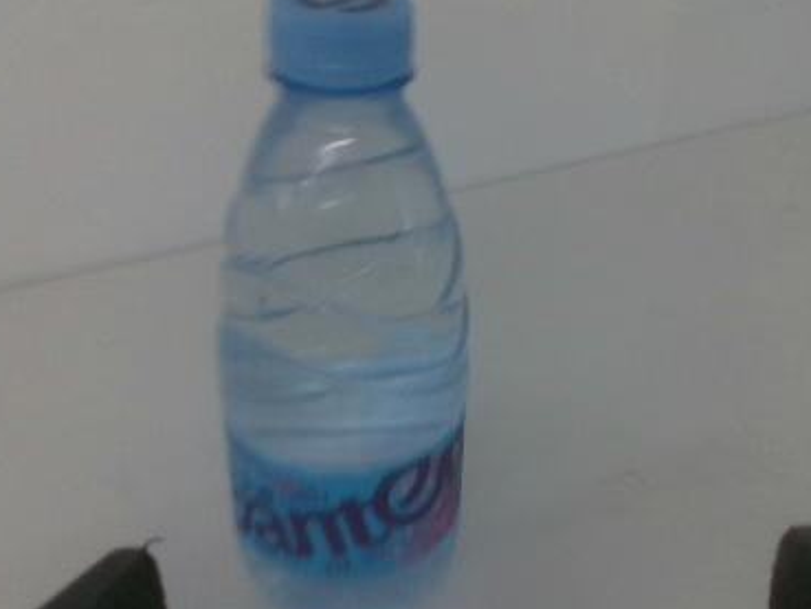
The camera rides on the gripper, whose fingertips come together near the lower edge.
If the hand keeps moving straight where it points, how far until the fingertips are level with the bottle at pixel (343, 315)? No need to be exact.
Around 12 centimetres

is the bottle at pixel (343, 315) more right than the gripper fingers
No

